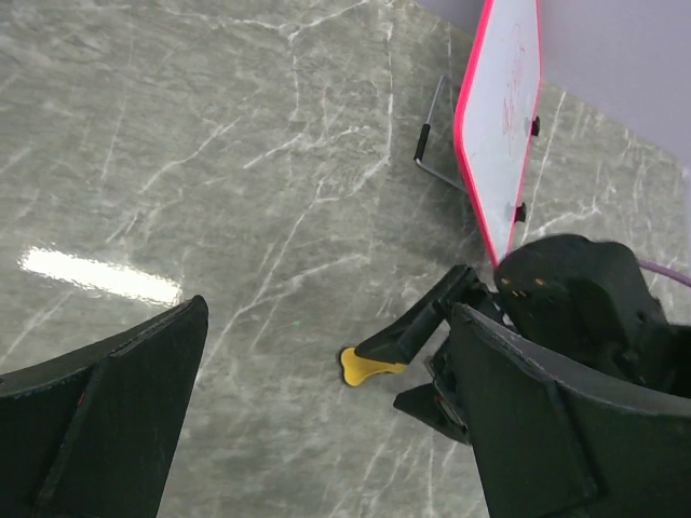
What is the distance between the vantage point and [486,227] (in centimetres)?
42.2

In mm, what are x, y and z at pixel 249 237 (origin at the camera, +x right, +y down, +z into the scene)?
(-95, -24, 427)

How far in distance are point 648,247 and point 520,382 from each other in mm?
786

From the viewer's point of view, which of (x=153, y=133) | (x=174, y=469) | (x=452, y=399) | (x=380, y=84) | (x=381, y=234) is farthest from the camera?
(x=380, y=84)

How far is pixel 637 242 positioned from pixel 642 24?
13.01 inches

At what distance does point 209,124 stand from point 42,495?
41.2 centimetres

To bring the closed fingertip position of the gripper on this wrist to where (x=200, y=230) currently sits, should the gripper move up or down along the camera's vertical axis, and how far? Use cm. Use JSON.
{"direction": "up", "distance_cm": 4.8}

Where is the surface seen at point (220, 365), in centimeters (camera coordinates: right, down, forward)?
(-11.4, 9.6, 39.1)

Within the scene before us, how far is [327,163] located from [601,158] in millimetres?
511

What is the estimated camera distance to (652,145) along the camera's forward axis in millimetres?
783

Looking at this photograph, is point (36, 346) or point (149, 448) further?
point (36, 346)

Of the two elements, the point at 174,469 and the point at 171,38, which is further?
the point at 171,38

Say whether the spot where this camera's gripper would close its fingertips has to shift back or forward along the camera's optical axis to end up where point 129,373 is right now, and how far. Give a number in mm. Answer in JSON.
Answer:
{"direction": "back", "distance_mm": 53}

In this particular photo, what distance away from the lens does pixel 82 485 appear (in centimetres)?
8.0

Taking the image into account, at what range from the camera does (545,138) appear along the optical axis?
655 mm

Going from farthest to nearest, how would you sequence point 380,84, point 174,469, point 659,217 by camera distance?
point 659,217 → point 380,84 → point 174,469

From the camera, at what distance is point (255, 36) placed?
0.475m

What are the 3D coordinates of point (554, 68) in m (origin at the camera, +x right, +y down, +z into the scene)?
(0.336, -0.309, 0.668)

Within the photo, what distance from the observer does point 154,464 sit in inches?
4.32

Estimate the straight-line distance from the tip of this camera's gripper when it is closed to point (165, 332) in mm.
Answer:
55

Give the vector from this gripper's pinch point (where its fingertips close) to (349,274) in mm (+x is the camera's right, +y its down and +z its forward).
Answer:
(12, -4, 316)

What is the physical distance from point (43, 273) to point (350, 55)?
16.26 inches

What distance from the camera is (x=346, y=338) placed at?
0.448 meters

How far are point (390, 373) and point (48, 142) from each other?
0.396 m

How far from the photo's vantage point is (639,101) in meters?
0.701

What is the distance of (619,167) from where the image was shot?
0.723 m

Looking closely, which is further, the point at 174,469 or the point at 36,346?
the point at 174,469
